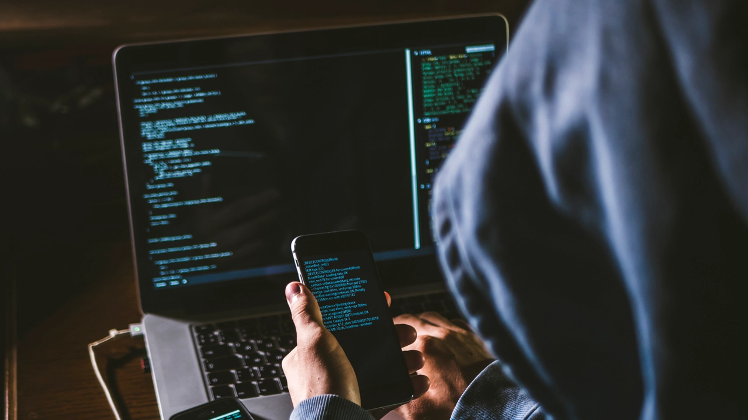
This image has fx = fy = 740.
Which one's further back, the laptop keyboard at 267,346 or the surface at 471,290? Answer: laptop keyboard at 267,346
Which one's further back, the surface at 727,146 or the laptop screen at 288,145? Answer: laptop screen at 288,145
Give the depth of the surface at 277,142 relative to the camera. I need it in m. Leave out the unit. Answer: 0.653
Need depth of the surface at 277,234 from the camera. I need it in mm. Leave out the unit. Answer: 675
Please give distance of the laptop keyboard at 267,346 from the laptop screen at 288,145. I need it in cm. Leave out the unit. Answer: 17.5
